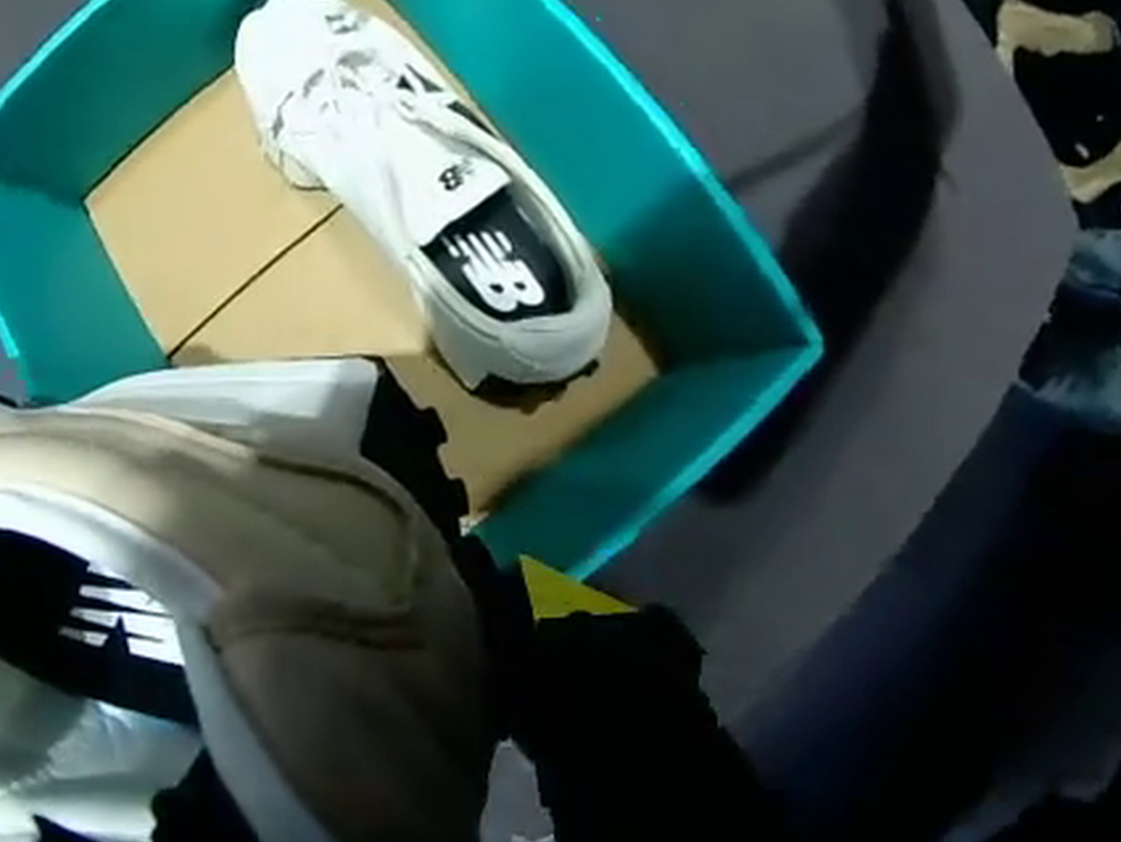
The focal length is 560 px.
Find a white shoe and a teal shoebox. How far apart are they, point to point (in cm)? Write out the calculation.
White shoe: pixel (357, 114), depth: about 25.1 cm
Teal shoebox: pixel (702, 286), depth: about 26.6 cm
Offset across the image: about 19.1 cm
Depth offset = 26.6 - 25.1 = 1.5 cm
Distance = sqrt(offset across the image^2 + depth offset^2) = sqrt(19.1^2 + 1.5^2) = 19.2 cm
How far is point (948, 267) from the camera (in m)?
0.38
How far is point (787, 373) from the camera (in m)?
0.22
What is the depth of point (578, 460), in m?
0.32
